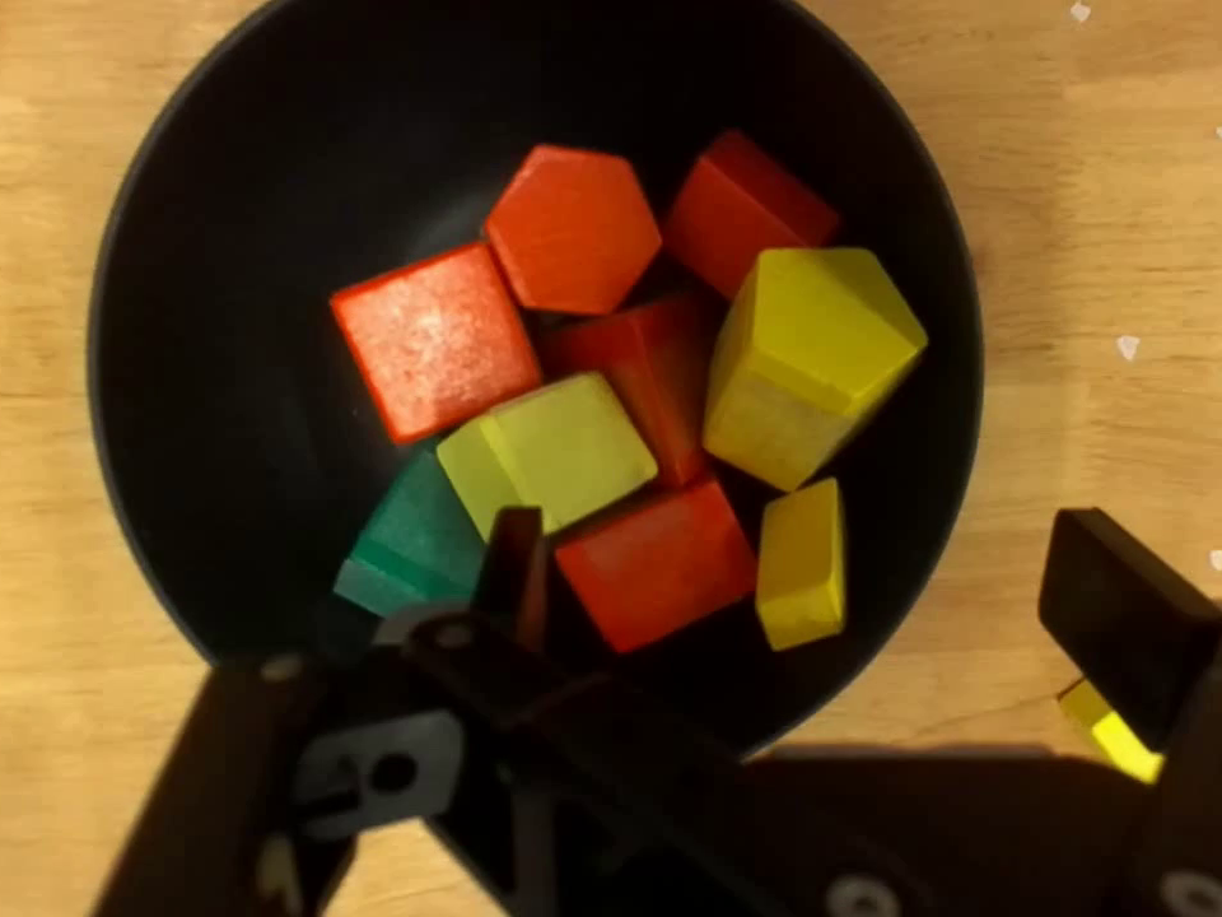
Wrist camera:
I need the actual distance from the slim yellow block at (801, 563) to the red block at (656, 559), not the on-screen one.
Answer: 0.033 meters
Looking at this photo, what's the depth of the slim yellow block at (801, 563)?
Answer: 0.200 meters
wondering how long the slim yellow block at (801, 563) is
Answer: 0.034 meters
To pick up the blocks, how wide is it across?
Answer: 0.029 meters
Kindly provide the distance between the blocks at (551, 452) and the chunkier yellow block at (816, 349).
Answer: 0.059 meters
